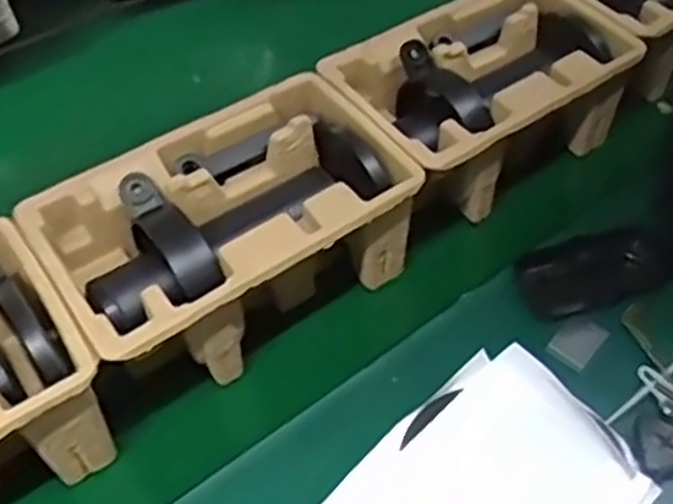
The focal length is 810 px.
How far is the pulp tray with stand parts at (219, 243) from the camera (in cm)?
55.3
